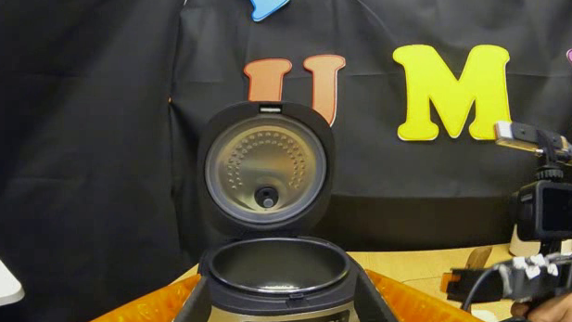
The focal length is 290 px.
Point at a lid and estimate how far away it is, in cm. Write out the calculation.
Location: (268, 144)
Edge pixels: (199, 168), (332, 168)
Apparent span = 332 - 199 = 133 px
Actual span ≈ 20.6 cm
Distance from the camera = focal length * actual span / apparent span = 290 * 20.6 / 133 = 44.9 cm
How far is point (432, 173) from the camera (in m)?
0.67
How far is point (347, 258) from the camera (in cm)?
36.2
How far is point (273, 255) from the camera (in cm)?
42.6
